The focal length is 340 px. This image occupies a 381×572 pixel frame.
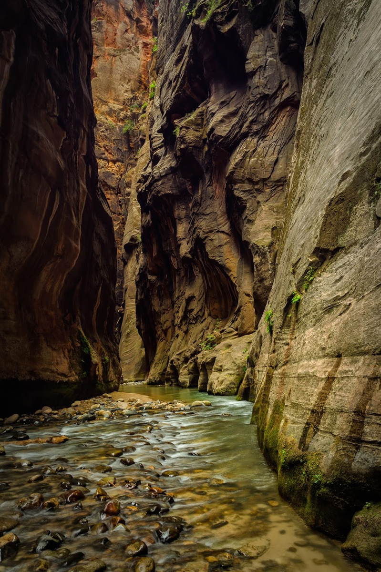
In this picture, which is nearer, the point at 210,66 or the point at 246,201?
the point at 246,201

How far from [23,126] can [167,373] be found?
17.9 m

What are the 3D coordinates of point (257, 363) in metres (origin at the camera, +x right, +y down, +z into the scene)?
(1.57, 1.82, 7.93)

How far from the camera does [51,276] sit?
902 centimetres

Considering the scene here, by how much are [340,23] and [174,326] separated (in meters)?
21.8

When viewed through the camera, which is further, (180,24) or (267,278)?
(180,24)

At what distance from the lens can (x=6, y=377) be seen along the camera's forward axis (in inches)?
264

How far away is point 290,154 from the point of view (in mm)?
15281

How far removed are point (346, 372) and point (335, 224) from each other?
5.66 feet

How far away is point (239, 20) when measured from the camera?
16.7 m

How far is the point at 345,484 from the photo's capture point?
2.09 m

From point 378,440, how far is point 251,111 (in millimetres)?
17575

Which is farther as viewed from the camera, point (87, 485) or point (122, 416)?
point (122, 416)

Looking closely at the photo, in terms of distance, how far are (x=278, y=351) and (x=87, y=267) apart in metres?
9.12

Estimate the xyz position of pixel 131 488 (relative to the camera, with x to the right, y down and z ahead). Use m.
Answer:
(-0.56, 1.93, 3.21)

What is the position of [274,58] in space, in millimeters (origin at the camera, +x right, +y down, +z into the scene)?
(4009, -10876, 16094)

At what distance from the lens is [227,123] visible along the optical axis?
17.6 meters

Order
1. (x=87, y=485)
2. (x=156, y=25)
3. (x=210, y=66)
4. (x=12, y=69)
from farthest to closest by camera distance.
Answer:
(x=156, y=25) → (x=210, y=66) → (x=12, y=69) → (x=87, y=485)

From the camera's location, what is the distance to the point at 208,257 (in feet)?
62.0

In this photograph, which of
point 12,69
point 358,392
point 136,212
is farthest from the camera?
point 136,212

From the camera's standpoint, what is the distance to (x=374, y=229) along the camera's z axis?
277cm

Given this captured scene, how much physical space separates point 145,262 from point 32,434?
23.3 m

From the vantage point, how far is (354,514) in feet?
6.81
